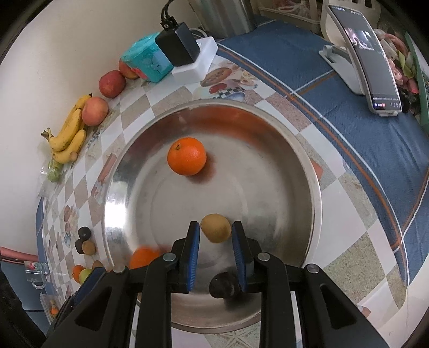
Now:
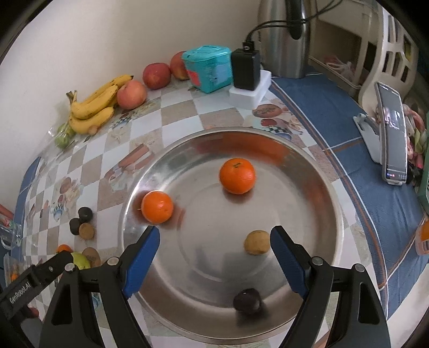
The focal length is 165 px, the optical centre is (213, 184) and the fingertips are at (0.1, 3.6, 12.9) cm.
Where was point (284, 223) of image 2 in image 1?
[249, 192]
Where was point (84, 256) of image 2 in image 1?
[91, 270]
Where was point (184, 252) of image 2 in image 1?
[160, 245]
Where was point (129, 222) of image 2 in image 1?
[109, 231]
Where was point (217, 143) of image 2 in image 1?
[165, 129]
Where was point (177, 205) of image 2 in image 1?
[146, 202]
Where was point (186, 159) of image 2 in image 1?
[143, 156]
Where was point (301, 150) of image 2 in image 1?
[251, 107]
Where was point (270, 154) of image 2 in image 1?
[219, 121]
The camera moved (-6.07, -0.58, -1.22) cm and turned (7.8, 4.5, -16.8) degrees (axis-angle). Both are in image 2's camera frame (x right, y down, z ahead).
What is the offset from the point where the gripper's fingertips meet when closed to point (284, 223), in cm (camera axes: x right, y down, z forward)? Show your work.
Match in image 1: (249, 192)
Lens distortion: too large to triangulate
Depth ≈ 16.3 cm
Right of the camera ≈ 7.7 cm
Down from the camera ≈ 4.3 cm
Offset = (right, down, depth) − fingertips = (7.7, 4.3, 16.3) − (0.1, 3.6, 12.9) = (7.6, 0.7, 3.4) cm
If I closed now, would that point be between the fingertips? no
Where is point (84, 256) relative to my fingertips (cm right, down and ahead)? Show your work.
Match in image 1: (91, 270)
Lens distortion: too large to triangulate
Depth ≈ 16.3 cm
Right of the camera ≈ -18.5 cm
Down from the camera ≈ 10.3 cm
Offset = (right, down, depth) − fingertips = (-18.5, 10.3, 16.3) − (0.1, 3.6, 12.9) = (-18.6, 6.7, 3.4) cm
If I closed now, would that point be between the fingertips? no
